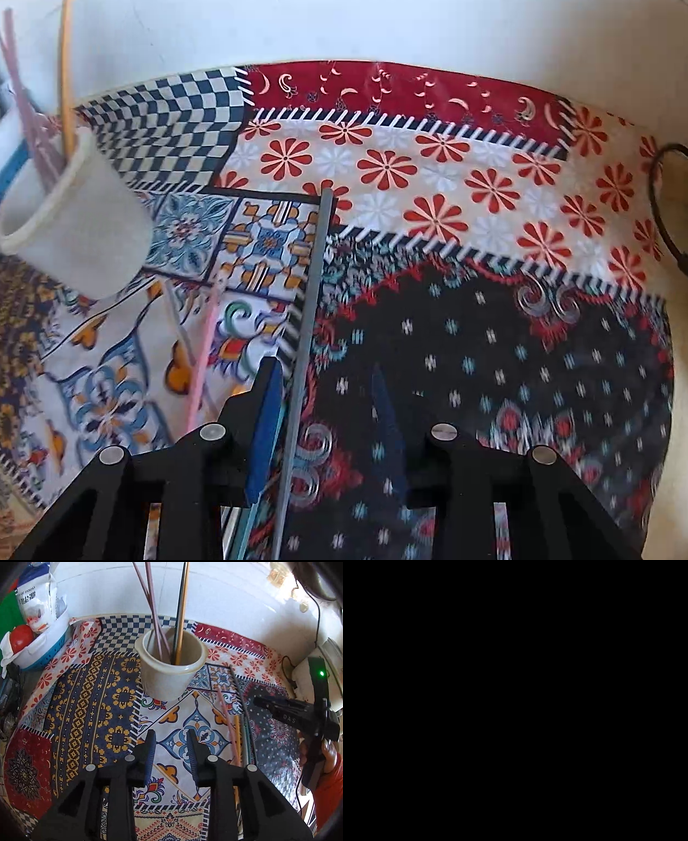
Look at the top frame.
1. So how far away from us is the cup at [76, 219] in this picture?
139 millimetres
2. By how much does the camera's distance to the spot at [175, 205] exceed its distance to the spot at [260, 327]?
45 millimetres
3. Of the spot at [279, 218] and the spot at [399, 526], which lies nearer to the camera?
The spot at [399, 526]
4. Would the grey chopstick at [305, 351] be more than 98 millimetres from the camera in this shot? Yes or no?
Yes
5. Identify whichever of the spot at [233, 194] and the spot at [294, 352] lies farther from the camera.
The spot at [233, 194]
